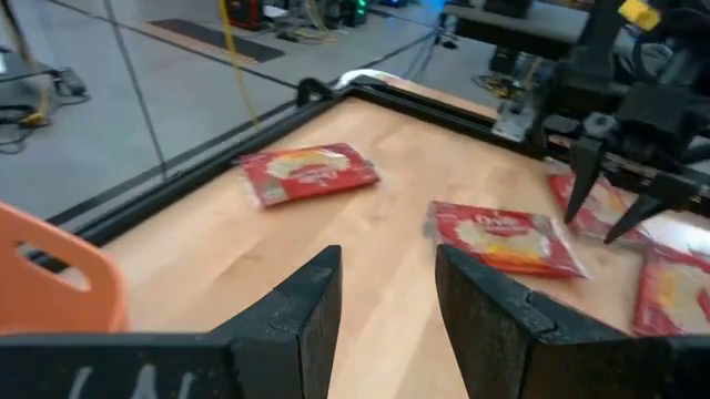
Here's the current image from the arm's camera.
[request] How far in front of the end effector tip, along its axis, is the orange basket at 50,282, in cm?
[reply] 9.5 cm
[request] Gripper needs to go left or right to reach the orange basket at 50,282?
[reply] left
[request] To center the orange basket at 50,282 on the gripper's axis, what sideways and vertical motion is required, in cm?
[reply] 20.3 cm to the left, 6.7 cm down
